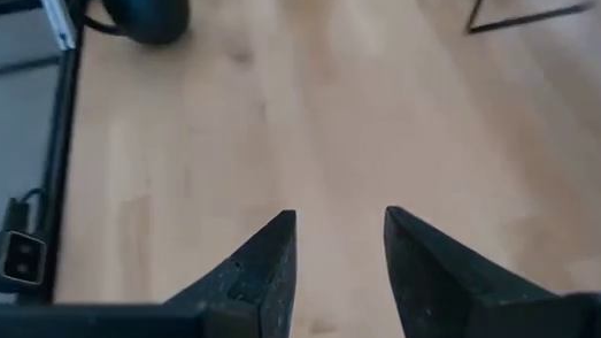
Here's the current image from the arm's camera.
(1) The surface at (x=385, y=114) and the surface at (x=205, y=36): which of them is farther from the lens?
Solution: surface at (x=205, y=36)
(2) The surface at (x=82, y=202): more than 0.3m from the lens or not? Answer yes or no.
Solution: yes
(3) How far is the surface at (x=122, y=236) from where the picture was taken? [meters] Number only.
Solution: 0.39
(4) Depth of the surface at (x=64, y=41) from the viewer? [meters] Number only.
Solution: 0.53
